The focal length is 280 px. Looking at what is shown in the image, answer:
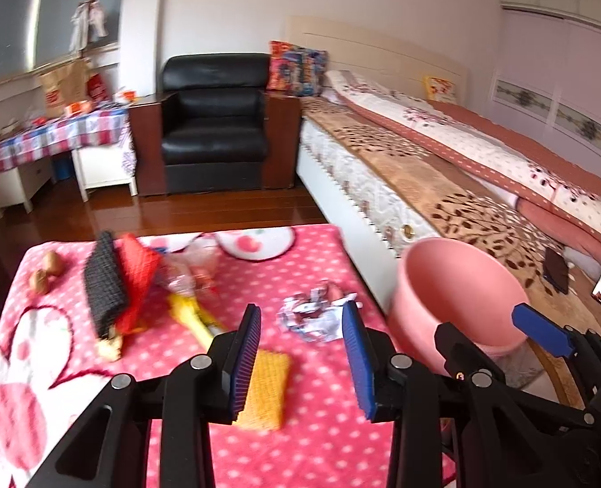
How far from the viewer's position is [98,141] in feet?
3.68

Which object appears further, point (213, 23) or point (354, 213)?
point (213, 23)

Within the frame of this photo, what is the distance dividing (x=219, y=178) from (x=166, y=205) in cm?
33.3

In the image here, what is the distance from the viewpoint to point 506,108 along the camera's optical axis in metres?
2.08

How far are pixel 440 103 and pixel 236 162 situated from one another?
164.1 centimetres

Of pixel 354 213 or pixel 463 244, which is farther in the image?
pixel 354 213

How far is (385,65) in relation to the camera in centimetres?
177.5

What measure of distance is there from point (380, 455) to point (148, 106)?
1.50 metres

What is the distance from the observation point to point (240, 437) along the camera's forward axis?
0.19m

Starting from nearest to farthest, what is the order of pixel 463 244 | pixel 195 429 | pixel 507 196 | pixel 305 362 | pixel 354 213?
1. pixel 195 429
2. pixel 305 362
3. pixel 463 244
4. pixel 507 196
5. pixel 354 213

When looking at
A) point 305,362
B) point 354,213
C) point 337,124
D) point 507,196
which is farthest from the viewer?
point 337,124

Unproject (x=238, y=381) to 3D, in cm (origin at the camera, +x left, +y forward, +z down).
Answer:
(1.9, 7.6, 4.3)

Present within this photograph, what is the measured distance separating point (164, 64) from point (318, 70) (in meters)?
1.07

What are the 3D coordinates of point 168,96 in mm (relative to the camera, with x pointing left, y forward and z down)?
(756, 1275, -838)

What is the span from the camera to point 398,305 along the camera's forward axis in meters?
0.35

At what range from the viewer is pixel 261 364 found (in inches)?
9.46

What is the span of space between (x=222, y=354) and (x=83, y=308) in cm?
30.3

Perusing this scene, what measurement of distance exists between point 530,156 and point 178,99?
6.712 feet

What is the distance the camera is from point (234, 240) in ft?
1.27

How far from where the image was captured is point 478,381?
2.50 inches

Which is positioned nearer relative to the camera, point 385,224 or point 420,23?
point 385,224

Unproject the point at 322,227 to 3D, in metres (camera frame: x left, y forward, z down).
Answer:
(-0.034, 0.431, -0.025)

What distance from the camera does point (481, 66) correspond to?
1.97m
